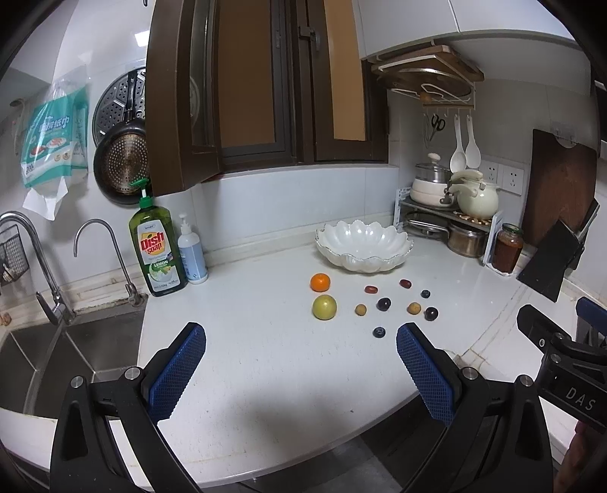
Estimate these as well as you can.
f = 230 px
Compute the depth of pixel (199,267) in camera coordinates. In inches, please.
Estimated at 22.3 inches.
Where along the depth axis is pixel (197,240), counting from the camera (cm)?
It's about 55.3 centimeters away.
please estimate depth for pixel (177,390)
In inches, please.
3.0 inches from the camera.
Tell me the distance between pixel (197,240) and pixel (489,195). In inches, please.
The distance is about 34.7 inches.
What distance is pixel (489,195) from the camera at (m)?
Roughly 0.547 meters from the viewpoint.
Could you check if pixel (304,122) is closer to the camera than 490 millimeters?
No
